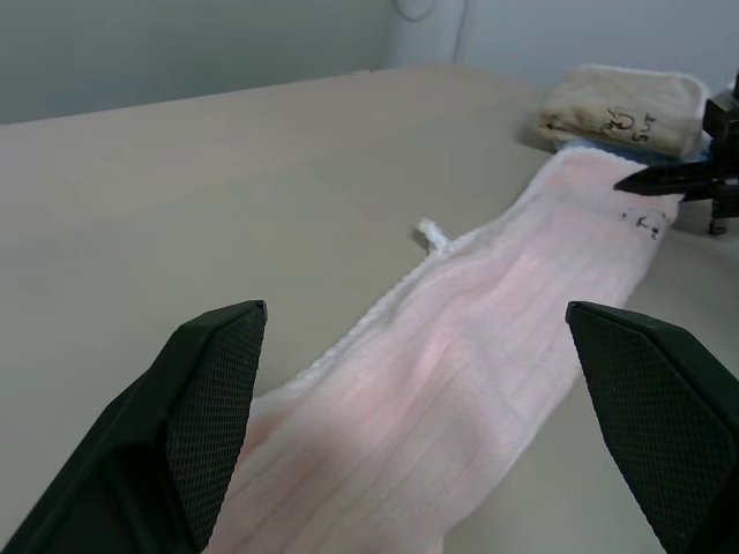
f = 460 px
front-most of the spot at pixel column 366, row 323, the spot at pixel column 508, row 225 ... the spot at pixel column 366, row 323
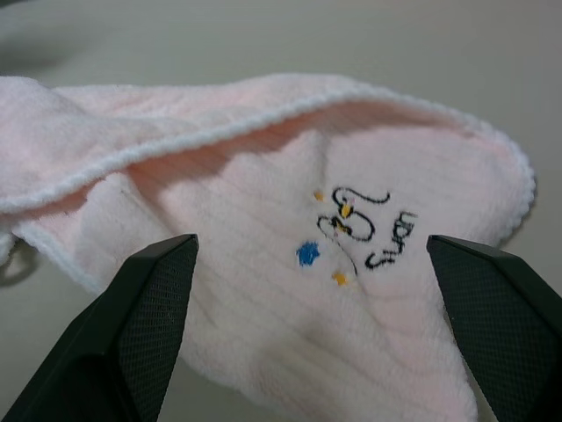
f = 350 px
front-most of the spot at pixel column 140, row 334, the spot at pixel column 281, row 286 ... the spot at pixel column 140, row 334
